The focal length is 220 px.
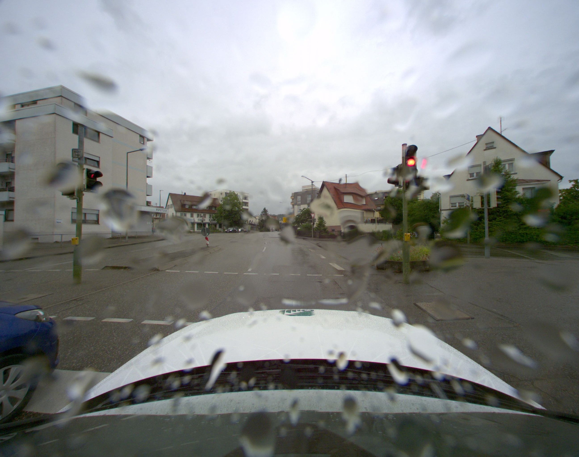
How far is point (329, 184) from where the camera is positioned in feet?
117

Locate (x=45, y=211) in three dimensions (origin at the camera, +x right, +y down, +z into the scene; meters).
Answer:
(-23.07, -1.42, 20.16)

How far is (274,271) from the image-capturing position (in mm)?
7508

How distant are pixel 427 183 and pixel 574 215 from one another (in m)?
20.3

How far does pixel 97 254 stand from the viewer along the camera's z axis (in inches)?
492

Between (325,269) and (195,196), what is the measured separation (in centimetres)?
8023

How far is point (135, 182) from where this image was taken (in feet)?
97.9

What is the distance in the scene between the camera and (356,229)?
29.7 metres

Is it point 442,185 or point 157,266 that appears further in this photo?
point 442,185

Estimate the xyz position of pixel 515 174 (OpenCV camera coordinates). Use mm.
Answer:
(20233, -4795, 19787)

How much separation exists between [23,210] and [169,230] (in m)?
45.2

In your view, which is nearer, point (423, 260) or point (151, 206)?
point (423, 260)

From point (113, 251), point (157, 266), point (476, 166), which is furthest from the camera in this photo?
point (476, 166)

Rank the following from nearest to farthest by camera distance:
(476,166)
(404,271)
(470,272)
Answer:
(404,271) < (470,272) < (476,166)

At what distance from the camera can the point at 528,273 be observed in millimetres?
5865

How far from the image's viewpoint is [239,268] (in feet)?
26.8

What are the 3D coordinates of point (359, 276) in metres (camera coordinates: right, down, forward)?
(2.04, 1.50, 6.68)

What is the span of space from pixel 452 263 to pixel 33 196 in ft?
109

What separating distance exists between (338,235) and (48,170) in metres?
30.7

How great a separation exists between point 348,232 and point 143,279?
24771 mm

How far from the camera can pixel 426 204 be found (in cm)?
2826

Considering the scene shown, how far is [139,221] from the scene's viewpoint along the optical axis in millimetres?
30308

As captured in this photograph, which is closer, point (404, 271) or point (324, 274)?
point (404, 271)
